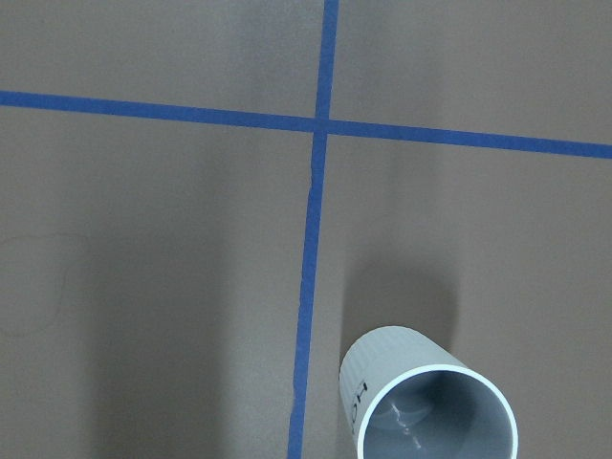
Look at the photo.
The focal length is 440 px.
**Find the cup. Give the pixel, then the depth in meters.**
(429,407), 0.30 m

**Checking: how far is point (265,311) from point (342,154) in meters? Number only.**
0.12

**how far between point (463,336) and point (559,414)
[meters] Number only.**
0.09

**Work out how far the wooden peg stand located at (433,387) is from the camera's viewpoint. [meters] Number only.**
No wooden peg stand visible.

